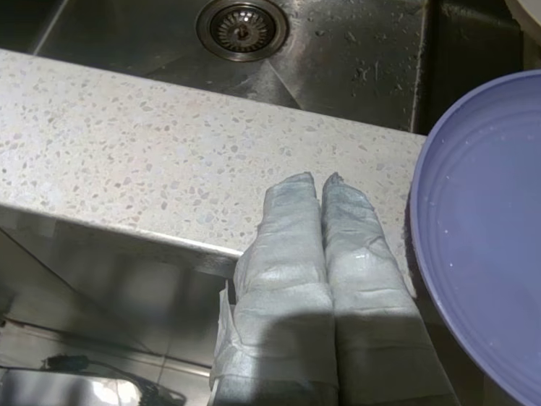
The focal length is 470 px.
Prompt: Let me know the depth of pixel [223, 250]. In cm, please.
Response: 23.5 centimeters

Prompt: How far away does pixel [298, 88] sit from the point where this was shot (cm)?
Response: 56.4 centimeters

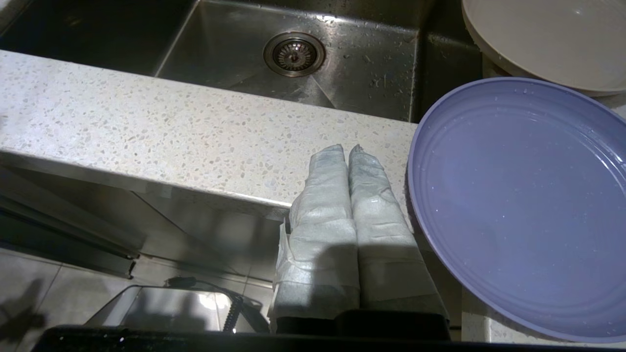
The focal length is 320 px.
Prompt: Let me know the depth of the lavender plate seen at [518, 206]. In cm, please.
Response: 23.5 centimeters

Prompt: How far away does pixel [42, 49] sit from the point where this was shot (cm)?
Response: 37.5 centimeters

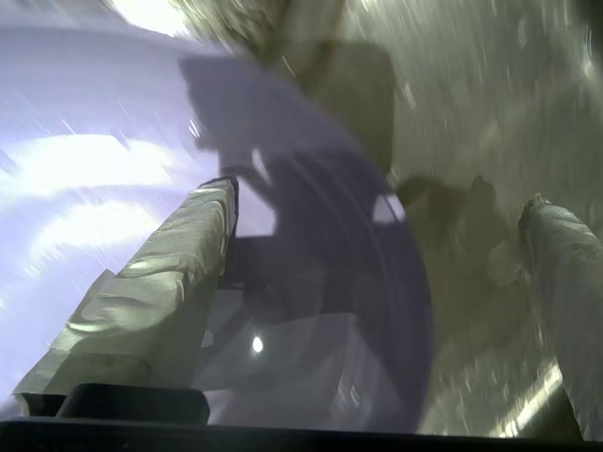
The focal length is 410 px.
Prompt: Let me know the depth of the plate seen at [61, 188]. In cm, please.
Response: 13.0 centimeters

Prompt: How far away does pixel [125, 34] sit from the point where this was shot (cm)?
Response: 12.3 centimeters

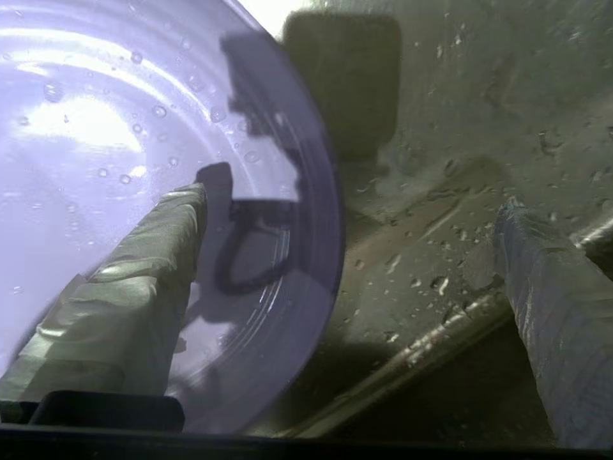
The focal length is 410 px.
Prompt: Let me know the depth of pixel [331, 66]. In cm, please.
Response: 16.0 centimeters

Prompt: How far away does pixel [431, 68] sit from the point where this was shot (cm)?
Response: 16.6 centimeters

